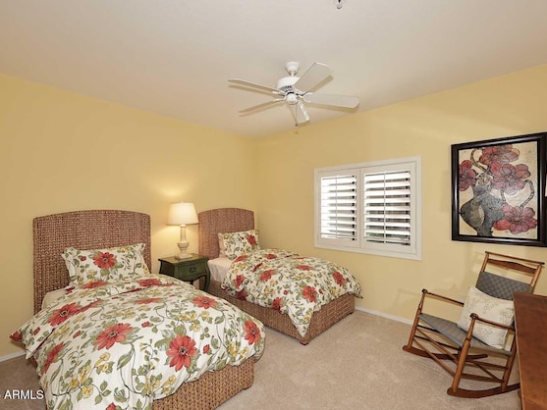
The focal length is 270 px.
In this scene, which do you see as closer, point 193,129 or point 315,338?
point 315,338

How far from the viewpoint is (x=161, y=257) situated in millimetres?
3699

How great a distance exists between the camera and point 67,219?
2932 millimetres

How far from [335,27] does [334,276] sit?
8.21ft

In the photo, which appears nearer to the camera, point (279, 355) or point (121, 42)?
point (121, 42)

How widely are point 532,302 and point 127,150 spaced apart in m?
4.07

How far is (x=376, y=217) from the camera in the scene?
3377 millimetres

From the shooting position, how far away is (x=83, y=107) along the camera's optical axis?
3.08 m

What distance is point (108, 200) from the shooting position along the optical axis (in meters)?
3.27

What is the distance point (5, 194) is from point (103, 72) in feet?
4.83

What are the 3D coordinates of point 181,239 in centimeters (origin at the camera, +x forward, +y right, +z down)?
(370, -123, 47)

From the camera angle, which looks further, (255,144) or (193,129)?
(255,144)

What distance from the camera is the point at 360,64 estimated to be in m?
2.30

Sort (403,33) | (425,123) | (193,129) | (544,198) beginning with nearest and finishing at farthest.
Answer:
(403,33), (544,198), (425,123), (193,129)

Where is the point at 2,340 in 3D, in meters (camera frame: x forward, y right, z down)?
(2.64, -2.50, 1.26)

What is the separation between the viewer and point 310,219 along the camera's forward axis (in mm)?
4132

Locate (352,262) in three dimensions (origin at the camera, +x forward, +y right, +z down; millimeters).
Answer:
(3647, 1086, 788)

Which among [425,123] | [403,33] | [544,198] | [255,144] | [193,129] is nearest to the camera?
[403,33]

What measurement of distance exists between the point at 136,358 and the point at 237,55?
86.6 inches

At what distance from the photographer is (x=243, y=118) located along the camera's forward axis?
3.75 metres

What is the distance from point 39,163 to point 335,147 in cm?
339

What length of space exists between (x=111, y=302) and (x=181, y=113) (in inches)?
97.2

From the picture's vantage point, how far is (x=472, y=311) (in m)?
2.13
